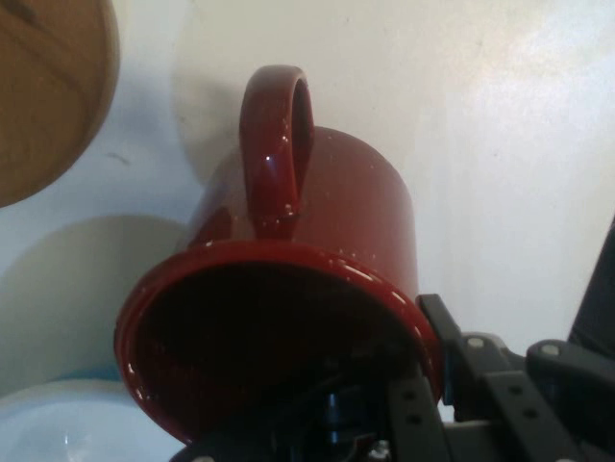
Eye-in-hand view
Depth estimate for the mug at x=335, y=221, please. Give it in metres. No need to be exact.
about 0.15 metres
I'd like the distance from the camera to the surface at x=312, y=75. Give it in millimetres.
about 266 millimetres
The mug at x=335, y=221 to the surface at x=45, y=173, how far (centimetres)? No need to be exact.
about 18 centimetres
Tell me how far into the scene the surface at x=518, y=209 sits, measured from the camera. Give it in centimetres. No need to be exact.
about 28 centimetres
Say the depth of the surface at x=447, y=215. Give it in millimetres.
about 283 millimetres
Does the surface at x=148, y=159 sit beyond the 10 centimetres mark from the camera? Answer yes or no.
yes
